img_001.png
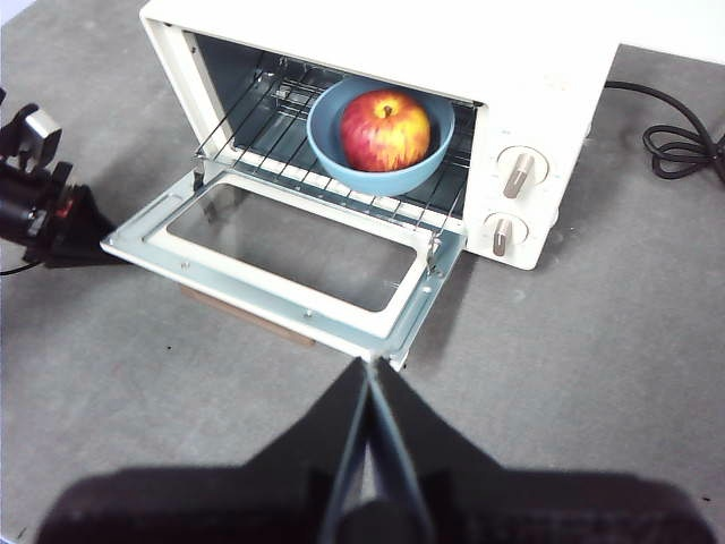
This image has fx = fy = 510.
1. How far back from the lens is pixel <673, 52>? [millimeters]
650 mm
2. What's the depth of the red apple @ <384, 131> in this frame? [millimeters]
395 mm
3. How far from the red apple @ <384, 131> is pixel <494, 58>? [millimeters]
95 mm
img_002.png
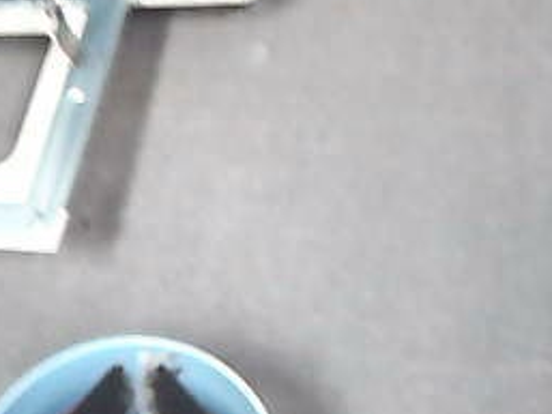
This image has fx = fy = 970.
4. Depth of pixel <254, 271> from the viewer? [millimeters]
440 mm
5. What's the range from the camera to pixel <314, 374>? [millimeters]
412 mm
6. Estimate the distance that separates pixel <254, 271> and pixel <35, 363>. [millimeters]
108 mm
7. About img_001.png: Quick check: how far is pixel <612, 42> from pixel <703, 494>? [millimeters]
337 mm
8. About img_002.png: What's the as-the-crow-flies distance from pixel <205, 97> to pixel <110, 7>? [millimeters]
67 mm
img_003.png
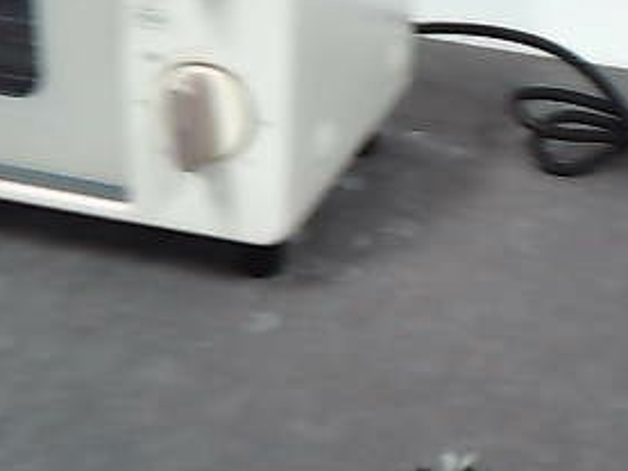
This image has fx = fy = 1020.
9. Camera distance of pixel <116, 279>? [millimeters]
429 mm
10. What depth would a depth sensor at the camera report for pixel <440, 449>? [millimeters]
337 mm
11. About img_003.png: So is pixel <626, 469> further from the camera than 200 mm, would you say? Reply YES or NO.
YES
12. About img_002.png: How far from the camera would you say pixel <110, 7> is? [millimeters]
484 mm
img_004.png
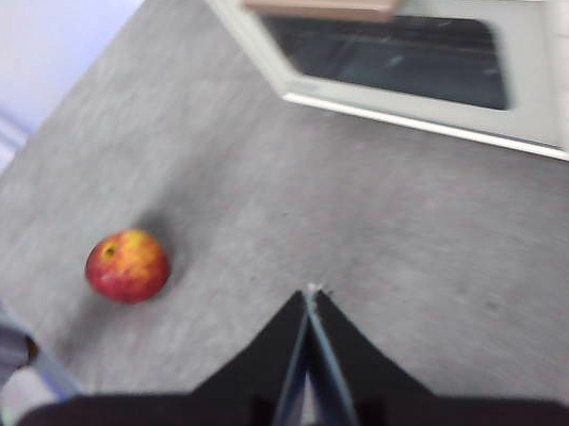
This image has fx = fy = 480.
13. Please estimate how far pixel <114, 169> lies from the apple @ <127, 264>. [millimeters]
235 mm
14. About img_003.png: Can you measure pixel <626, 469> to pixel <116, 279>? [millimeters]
217 mm
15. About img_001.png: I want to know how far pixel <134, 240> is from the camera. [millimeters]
449 mm
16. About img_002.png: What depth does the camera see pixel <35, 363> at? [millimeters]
428 mm
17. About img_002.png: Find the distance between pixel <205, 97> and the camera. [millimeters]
498 mm
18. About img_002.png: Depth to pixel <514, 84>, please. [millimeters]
477 mm
